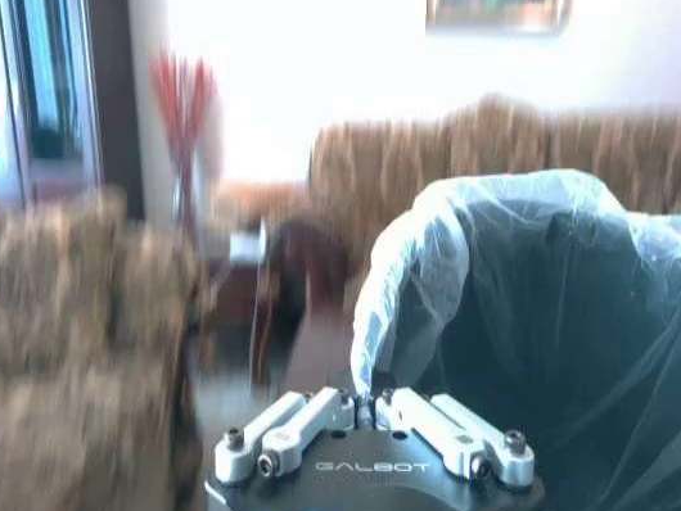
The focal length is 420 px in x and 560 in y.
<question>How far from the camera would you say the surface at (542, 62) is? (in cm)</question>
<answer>240.0 centimeters</answer>
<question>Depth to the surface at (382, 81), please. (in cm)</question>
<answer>246.1 centimeters</answer>
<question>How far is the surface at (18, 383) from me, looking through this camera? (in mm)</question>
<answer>995 millimeters</answer>
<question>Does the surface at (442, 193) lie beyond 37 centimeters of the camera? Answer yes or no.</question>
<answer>No</answer>
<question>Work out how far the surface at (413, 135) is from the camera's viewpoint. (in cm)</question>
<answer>223.3 centimeters</answer>
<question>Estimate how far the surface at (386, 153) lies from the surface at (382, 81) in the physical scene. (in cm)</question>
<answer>44.1 centimeters</answer>
